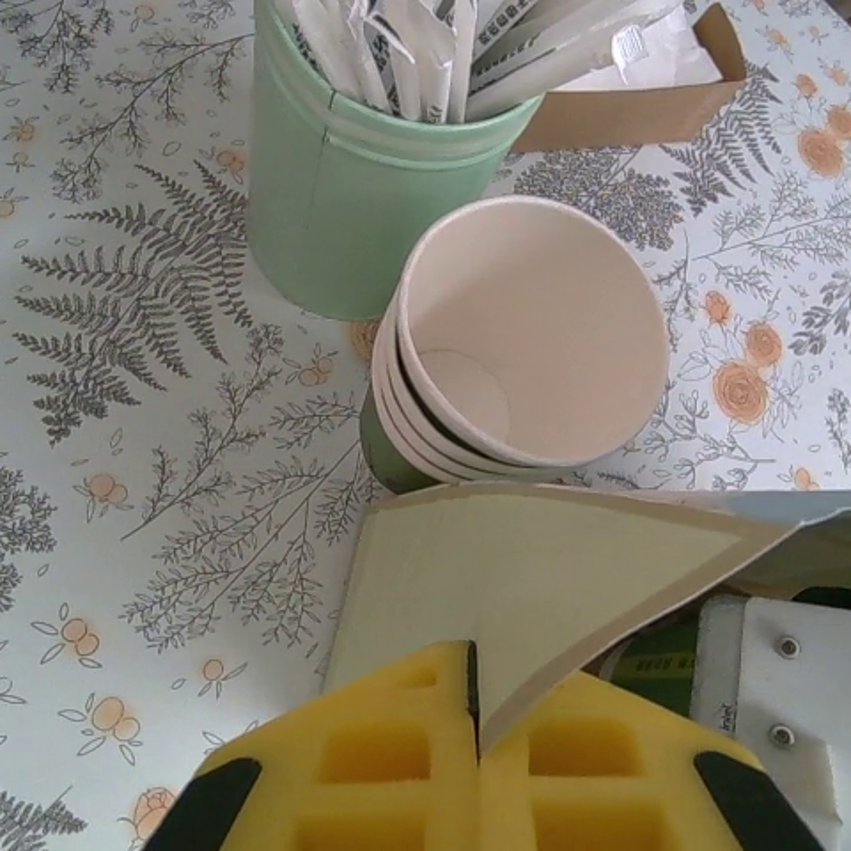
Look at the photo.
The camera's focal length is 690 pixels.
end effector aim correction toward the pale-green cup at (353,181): 4.1 centimetres left and 4.3 centimetres up
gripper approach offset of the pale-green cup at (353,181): 18.8 centimetres
